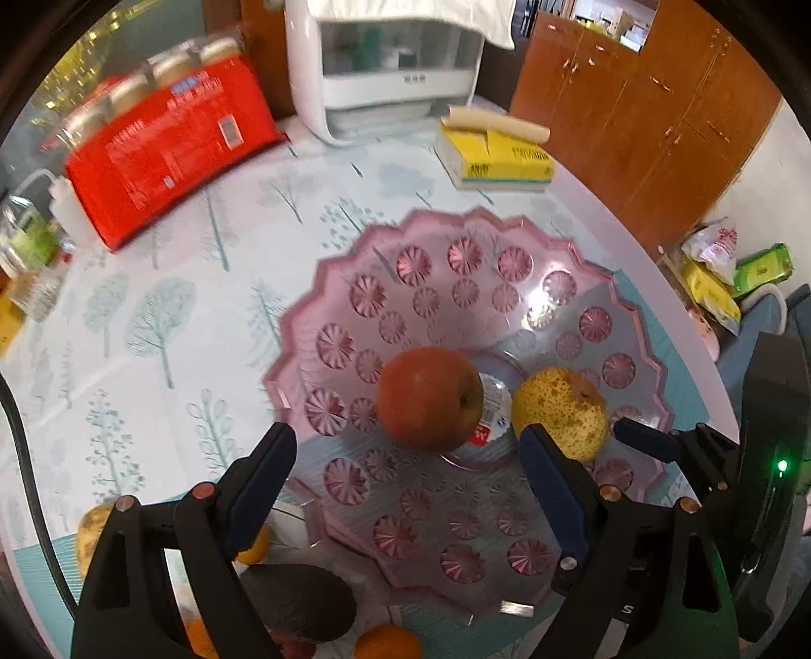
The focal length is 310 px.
In the real world, how wide is the apple near (x=429, y=390)?
1: 64 mm
2: 548 mm
3: 130 mm
4: 267 mm
1
